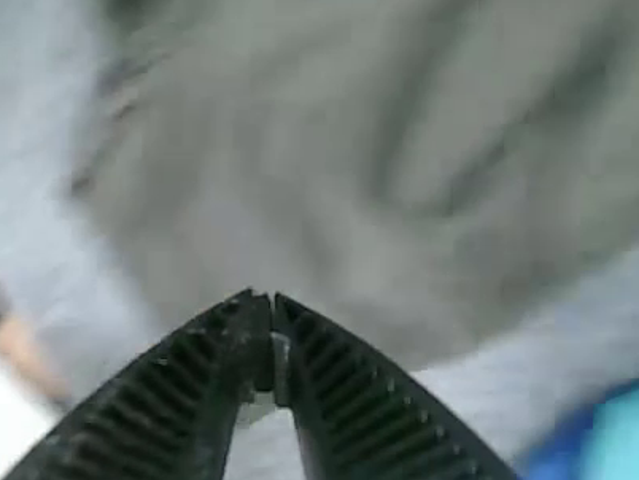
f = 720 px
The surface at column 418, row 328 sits 24.1 centimetres from the camera.
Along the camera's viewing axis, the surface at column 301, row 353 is 12.0 centimetres out.
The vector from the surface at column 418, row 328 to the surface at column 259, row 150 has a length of 8.1 centimetres.
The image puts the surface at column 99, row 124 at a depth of 21.1 centimetres.
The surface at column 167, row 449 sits 9.6 centimetres from the camera.
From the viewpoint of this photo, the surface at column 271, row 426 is 26.4 centimetres away.
